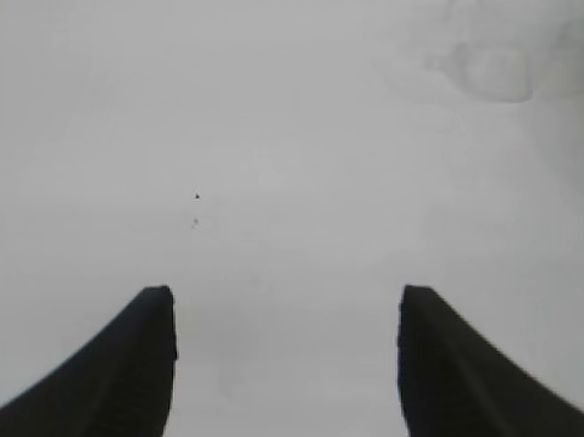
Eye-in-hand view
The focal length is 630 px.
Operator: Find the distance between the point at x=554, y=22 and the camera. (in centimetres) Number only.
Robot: 50
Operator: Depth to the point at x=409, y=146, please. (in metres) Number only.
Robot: 0.44
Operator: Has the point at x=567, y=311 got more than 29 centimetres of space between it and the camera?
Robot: Yes
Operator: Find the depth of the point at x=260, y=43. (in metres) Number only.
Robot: 0.50
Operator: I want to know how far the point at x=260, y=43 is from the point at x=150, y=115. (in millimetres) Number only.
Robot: 108
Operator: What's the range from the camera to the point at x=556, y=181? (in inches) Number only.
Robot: 16
